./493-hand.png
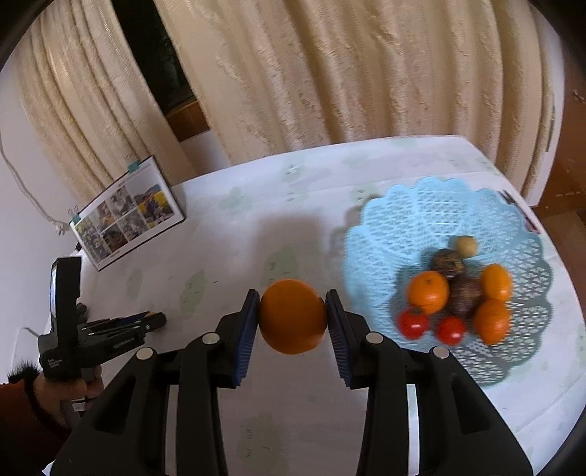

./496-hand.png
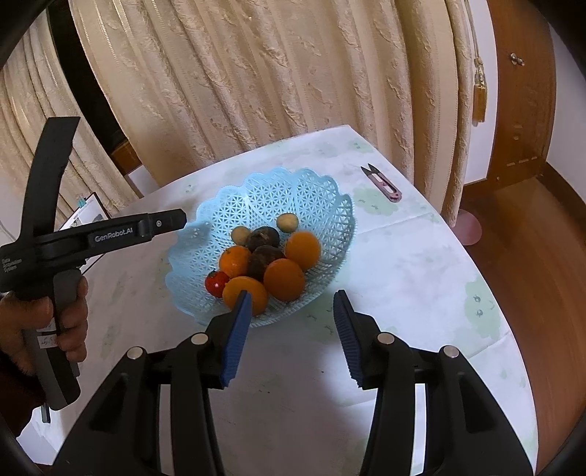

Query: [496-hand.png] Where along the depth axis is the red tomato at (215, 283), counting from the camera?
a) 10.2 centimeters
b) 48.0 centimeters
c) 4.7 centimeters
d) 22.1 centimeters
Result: d) 22.1 centimeters
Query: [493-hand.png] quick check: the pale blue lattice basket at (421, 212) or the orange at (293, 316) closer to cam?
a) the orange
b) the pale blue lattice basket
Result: a) the orange
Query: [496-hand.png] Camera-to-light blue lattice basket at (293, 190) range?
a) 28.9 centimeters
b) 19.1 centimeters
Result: a) 28.9 centimeters
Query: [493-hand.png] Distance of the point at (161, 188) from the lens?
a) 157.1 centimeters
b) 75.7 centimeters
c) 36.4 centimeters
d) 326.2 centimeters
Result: c) 36.4 centimeters
